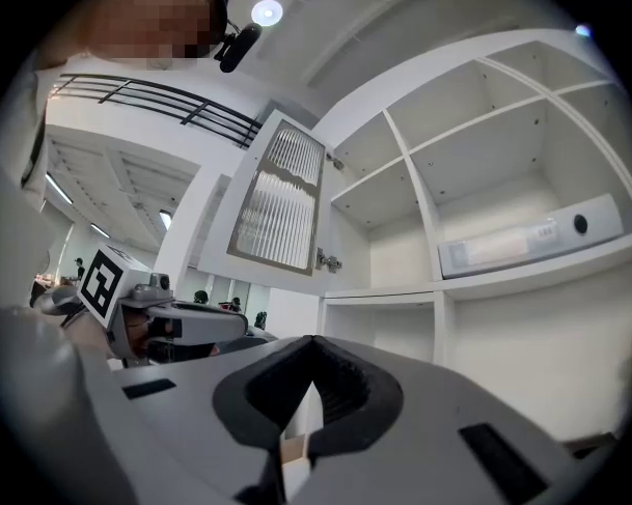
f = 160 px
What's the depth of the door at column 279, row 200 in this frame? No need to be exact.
about 16 inches
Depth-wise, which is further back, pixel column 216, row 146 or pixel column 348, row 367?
pixel column 216, row 146
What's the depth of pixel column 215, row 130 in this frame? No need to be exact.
about 62 inches
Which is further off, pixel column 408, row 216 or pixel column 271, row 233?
pixel column 408, row 216
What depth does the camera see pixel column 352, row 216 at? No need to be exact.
about 23 inches
